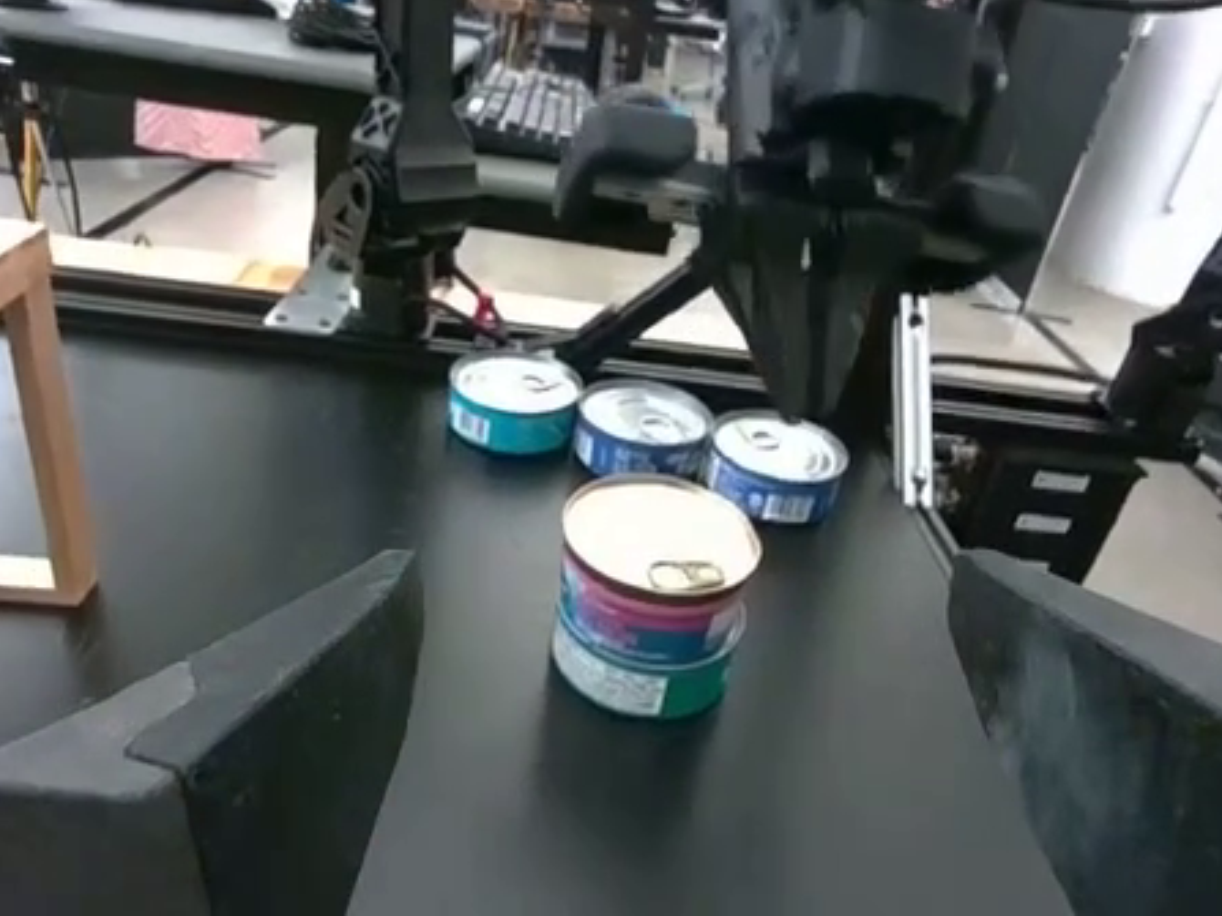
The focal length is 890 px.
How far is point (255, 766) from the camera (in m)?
0.066
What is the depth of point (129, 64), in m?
0.861
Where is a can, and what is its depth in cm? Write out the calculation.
Location: (777, 460)
Edge pixels: (708, 449), (836, 488)
Size in pixels = sqrt((836 - 708)^2 + (488 - 449)^2) = 134 px
True size: about 8.0 cm
Depth = focal length * true size / size in pixels = 890 * 8.0 / 134 = 53.1 cm
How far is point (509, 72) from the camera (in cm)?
129.3
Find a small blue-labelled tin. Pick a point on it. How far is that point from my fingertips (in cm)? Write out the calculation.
Where the fingertips would meet: at (694, 587), depth: about 11.0 cm
Small blue-labelled tin: at (643, 425), depth: about 55.3 cm
Ahead = object depth - fingertip depth = 55.3 - 11.0 = 44.3 cm
Right of the fingertips: about 1.0 cm
Down from the fingertips: about -2.3 cm
Distance = sqrt(ahead^2 + right^2 + down^2) = sqrt(44.3^2 + 1.0^2 + (-2.3)^2) = 44.4 cm
